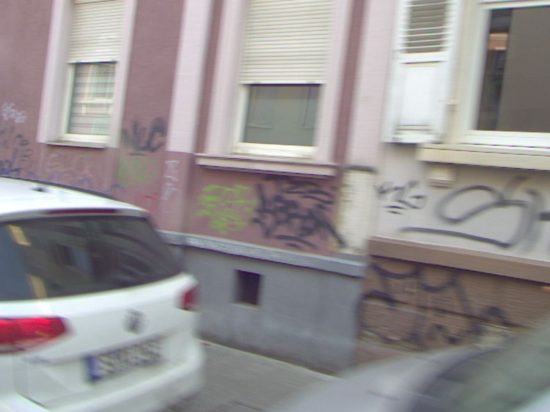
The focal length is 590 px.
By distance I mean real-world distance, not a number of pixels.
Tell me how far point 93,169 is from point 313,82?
290cm

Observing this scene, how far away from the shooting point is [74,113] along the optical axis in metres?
7.70

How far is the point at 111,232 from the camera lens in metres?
3.11

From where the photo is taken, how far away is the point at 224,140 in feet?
20.4

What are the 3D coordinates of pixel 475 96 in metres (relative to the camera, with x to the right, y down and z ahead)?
(1.71, -0.91, 5.13)

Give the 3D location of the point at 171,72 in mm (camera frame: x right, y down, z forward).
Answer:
(-1161, -1422, 6499)

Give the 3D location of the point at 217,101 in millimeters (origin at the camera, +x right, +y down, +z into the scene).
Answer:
(-616, -1066, 6250)

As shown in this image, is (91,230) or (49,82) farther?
(49,82)

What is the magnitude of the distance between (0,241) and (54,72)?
18.0 ft

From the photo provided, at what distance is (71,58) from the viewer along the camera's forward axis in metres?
7.55

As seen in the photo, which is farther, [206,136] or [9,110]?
[9,110]

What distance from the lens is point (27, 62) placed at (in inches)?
306

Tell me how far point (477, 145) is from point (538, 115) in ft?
21.8

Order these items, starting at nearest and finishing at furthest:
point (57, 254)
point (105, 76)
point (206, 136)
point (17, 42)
point (57, 254) → point (206, 136) → point (105, 76) → point (17, 42)

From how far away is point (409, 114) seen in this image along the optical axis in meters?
5.16

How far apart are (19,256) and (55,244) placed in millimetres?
216

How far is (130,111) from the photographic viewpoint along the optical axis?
678 cm

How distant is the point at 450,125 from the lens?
16.5ft

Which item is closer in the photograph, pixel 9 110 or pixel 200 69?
pixel 200 69

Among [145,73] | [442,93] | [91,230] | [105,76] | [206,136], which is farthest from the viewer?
[105,76]

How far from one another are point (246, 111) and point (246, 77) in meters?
0.36

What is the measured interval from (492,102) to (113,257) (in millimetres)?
4694

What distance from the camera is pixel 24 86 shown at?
25.3 feet
